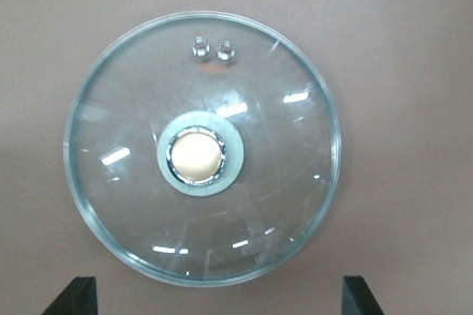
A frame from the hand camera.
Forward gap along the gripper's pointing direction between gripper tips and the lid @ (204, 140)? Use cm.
15.9 centimeters
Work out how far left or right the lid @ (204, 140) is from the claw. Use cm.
Left by 2.3 centimeters
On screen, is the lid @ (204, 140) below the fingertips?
No
